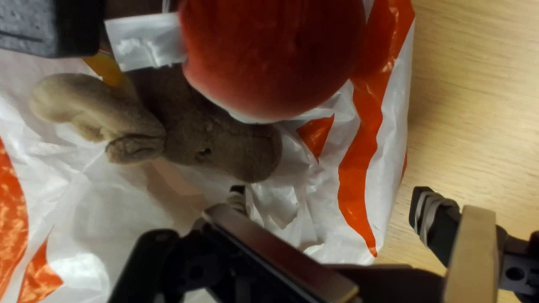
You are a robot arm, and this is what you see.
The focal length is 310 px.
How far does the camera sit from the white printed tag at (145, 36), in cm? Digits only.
10.8
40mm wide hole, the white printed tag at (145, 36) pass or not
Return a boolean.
True
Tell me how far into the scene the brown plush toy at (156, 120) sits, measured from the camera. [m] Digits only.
0.147
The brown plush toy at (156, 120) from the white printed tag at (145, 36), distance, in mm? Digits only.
48
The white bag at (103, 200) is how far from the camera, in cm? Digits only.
15.3
